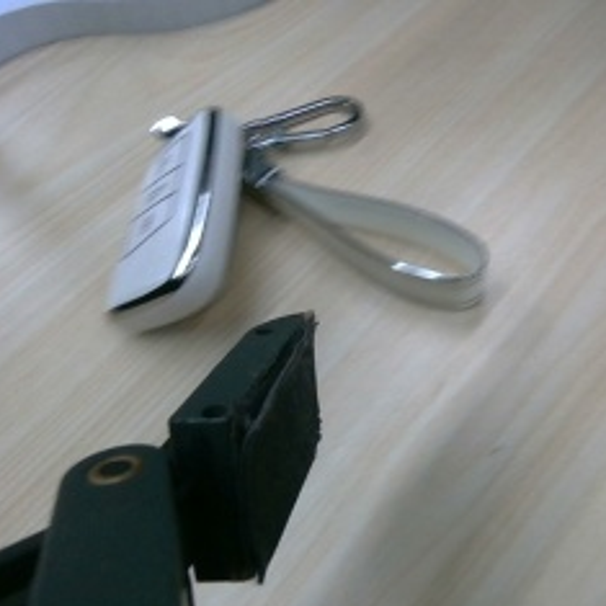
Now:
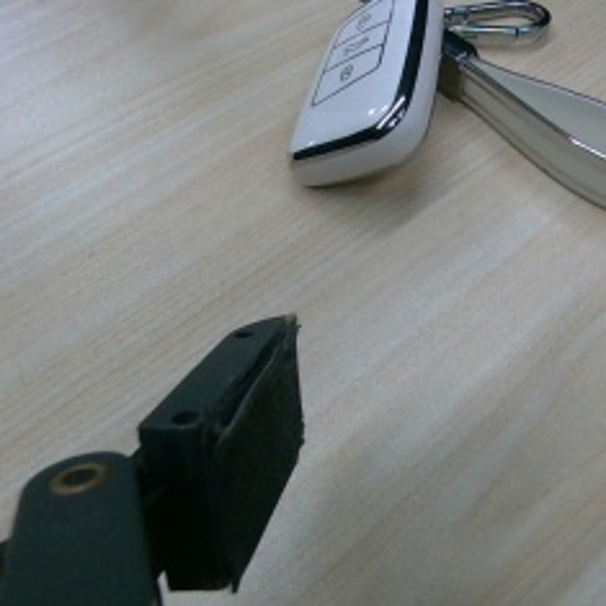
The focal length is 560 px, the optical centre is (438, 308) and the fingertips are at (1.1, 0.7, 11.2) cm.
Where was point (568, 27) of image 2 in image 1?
[385, 114]
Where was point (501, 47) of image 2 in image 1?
[319, 148]
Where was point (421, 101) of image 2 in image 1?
[214, 244]
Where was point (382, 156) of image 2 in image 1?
[188, 302]
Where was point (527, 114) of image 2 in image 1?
[329, 233]
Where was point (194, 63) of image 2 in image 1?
[26, 216]
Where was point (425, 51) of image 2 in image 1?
[215, 193]
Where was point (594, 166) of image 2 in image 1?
[397, 271]
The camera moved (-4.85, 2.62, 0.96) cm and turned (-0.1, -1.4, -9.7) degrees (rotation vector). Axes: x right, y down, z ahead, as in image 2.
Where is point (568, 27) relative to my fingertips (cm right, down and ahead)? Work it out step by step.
In image 1: (385, 114)
Lens distortion: small
With the camera's turn undone = (385, 114) rotated by (0.1, 1.4, 9.7) degrees = (432, 108)
Parallax in x = 432 - 568 = -136 px
Pixels from centre = 432 - 438 = -6 px
Depth = (focal length × move right - pixels from centre × move ahead) / parallax = (560 × (-4.85) - (-6) × 0.96) / (-136) = (-2716 - (-5.76)) / (-136) = -2710.24 / (-136) = 19.9 cm
Right of the camera = (x - centre x) × depth / focal length = (568 - 438) × 19.9 / 560 = 4.6 cm
Down from the camera = (y - centre y) × depth / focal length = (27 - 308) × 19.9 / 560 = -10.0 cm
Offset = (right, down, depth) - fingertips = (4.6, -10.0, 19.9) - (1.1, 0.7, 11.2) = (3.5, -10.7, 8.7) cm
Between the fingers? no
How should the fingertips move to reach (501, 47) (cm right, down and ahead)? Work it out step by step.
In image 1: (319, 148)
Lens distortion: small
With the camera's turn undone = (319, 148) rotated by (0.1, 1.4, 9.7) degrees = (362, 131)
Parallax in x = 362 - 501 = -139 px
Pixels from centre = 362 - 438 = -76 px
Depth = (focal length × move right - pixels from centre × move ahead) / parallax = (560 × (-4.85) - (-76) × 0.96) / (-139) = (-2716 - (-72.96)) / (-139) = -2643.04 / (-139) = 19.0 cm
Right of the camera = (x - centre x) × depth / focal length = (501 - 438) × 19.0 / 560 = 2.1 cm
Down from the camera = (y - centre y) × depth / focal length = (47 - 308) × 19.0 / 560 = -8.9 cm
Offset = (right, down, depth) - fingertips = (2.1, -8.9, 19.0) - (1.1, 0.7, 11.2) = (1.0, -9.6, 7.8) cm
Between the fingers? no
